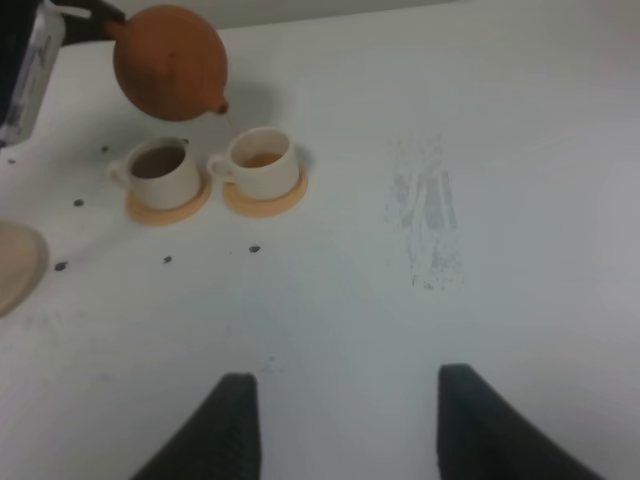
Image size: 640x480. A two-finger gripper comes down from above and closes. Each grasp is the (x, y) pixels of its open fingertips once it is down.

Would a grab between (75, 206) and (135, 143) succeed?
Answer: No

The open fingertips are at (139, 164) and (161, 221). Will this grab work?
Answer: Yes

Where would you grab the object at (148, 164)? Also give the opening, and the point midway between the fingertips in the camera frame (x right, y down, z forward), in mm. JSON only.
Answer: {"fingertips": [[114, 200], [209, 174]], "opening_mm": 83, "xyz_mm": [-133, -49, 517]}

